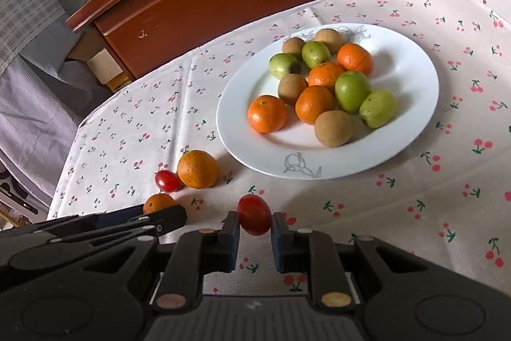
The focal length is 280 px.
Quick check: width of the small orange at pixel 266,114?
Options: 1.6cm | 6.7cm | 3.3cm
3.3cm
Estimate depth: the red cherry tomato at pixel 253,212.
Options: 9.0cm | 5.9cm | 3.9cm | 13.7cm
13.7cm
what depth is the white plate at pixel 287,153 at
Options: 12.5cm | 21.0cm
21.0cm
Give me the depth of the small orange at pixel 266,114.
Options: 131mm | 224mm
224mm
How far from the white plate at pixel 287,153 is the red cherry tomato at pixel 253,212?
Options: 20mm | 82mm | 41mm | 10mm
82mm
